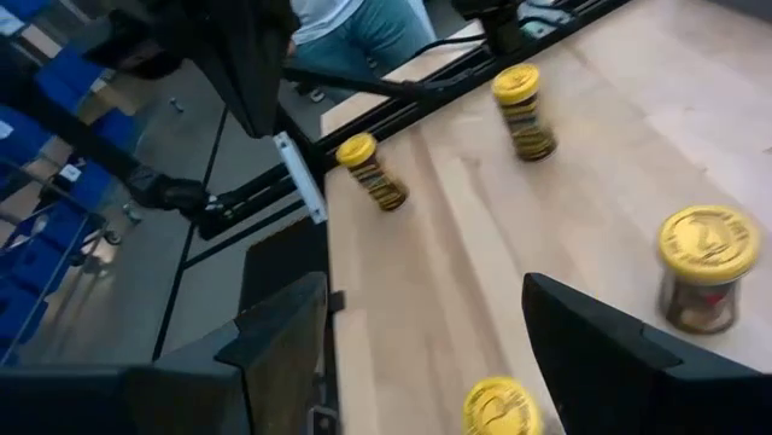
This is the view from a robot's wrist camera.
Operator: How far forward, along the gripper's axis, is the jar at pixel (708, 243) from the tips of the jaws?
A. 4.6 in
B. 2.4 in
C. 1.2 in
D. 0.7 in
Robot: A. 4.6 in
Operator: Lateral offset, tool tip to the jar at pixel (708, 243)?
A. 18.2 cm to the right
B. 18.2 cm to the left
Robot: A. 18.2 cm to the right
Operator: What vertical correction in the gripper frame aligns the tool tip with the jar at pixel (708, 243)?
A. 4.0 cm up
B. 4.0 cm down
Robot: B. 4.0 cm down
